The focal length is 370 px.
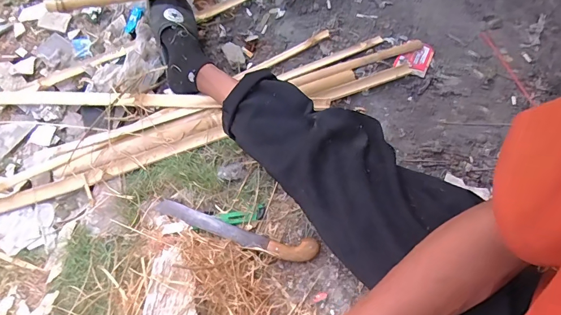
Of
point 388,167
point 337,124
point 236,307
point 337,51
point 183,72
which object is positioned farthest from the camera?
point 337,51

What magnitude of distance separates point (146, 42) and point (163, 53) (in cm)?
4.6

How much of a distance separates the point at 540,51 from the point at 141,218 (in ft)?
3.24

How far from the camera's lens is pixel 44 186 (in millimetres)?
759

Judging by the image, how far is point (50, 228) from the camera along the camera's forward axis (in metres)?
0.75

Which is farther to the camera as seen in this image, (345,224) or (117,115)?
(117,115)

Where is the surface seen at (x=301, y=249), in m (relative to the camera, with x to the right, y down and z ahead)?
(0.039, 0.170, 0.683)

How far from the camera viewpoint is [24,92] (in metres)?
0.89

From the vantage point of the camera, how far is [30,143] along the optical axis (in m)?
0.84

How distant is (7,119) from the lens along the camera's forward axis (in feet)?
2.87

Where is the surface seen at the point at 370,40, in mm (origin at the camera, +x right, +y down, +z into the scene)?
(219, -284, 900)

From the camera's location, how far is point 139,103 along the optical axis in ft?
2.76

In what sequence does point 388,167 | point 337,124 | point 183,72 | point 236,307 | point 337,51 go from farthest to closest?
point 337,51 → point 183,72 → point 236,307 → point 337,124 → point 388,167

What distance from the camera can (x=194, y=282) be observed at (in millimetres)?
621

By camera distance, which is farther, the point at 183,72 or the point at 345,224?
the point at 183,72

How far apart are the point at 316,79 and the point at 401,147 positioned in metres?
0.24

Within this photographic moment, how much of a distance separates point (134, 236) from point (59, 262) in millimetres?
150

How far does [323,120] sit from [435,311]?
1.028 feet

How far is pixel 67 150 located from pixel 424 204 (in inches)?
28.01

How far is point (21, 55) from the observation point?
0.95 metres

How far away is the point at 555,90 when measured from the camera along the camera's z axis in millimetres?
854

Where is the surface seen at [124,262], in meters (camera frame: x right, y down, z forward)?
(-0.292, 0.196, 0.694)

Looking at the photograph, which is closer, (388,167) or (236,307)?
(388,167)
